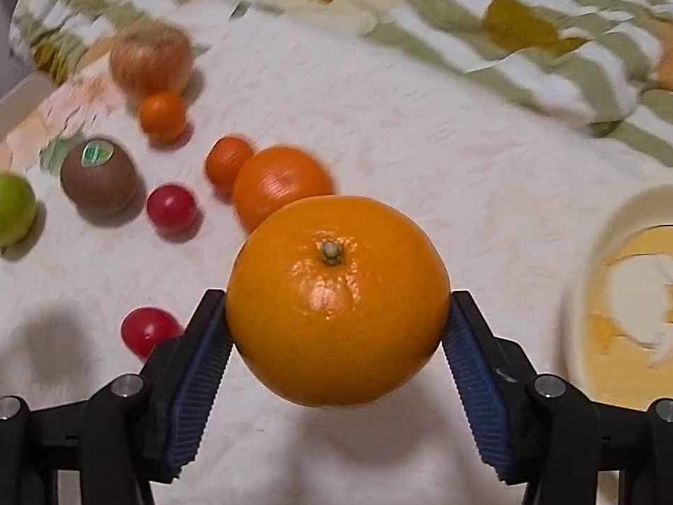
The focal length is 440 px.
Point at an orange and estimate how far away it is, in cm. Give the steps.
Location: (276, 175)
Opposite edges: (233, 201), (318, 162)
Span in the image = √((318 - 233)² + (201 - 162)²) = 94 px
Real span ≈ 5.0 cm
Distance = focal length × real span / span in the image = 440 × 5.0 / 94 = 23.4 cm
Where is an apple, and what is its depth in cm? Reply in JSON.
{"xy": [8, 207], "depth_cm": 24.0}
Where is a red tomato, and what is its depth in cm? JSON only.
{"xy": [147, 325], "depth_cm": 19.8}
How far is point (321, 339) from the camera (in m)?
0.089
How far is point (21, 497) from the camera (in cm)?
4.1
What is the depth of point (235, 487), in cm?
16.8
